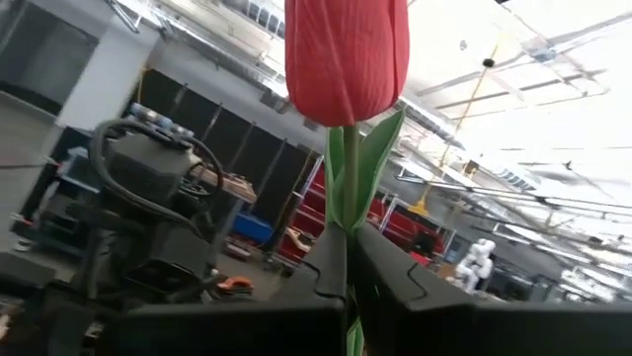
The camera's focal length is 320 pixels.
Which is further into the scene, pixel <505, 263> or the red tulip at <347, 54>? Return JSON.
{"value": "pixel <505, 263>"}
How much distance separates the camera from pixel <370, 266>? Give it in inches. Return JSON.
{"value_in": 3.0}
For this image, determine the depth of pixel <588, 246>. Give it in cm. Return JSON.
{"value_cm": 450.6}
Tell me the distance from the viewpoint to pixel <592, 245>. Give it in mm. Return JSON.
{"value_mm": 4481}
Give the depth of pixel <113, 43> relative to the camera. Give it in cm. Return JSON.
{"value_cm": 433.7}
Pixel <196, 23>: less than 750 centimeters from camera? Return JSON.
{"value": true}
